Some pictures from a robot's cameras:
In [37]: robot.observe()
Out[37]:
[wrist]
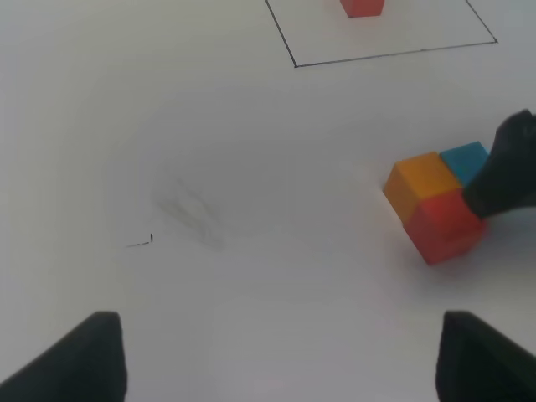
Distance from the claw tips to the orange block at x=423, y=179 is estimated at 29.1 cm.
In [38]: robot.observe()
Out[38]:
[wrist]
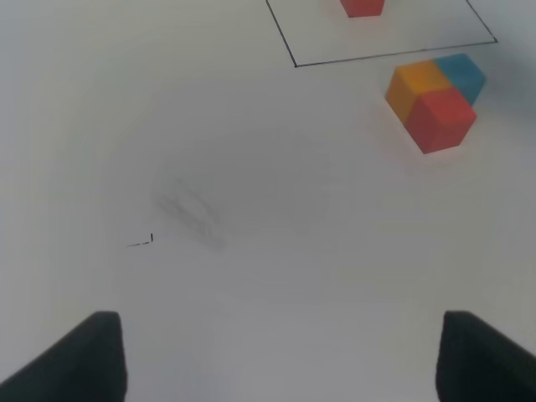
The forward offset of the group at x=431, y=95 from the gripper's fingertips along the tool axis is 33.6 cm.
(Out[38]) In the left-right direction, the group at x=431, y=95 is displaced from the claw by 13.5 cm to the right.
